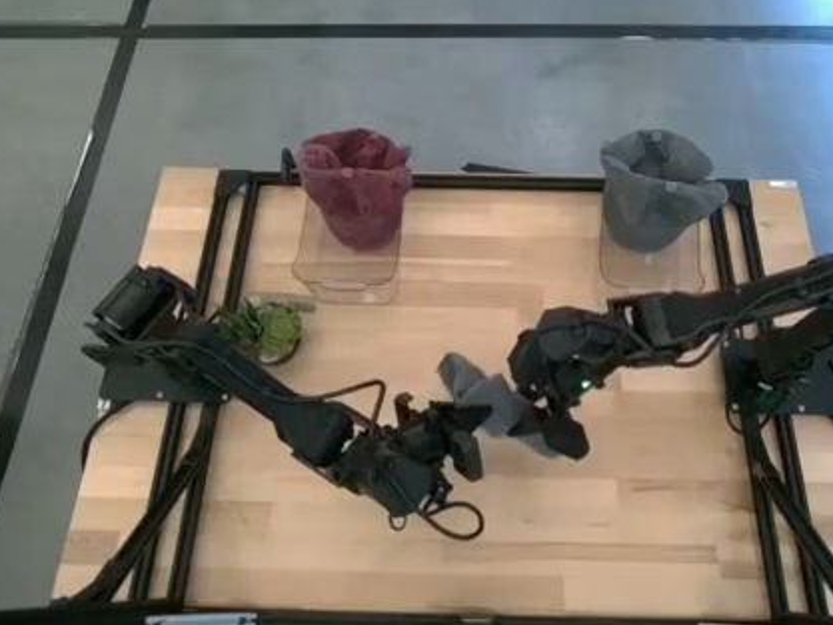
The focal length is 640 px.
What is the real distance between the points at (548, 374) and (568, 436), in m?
0.076
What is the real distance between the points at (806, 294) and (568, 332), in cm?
25.2
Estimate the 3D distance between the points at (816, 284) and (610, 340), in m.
0.223
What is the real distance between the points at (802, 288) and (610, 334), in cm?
20.6
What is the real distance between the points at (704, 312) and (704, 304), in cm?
0.9
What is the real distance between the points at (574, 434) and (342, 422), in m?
0.273
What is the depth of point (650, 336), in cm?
72.4
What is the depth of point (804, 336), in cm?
84.8
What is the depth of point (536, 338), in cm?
86.6
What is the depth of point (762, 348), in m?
0.931
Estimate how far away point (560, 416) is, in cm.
76.6
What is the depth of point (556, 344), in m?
0.719
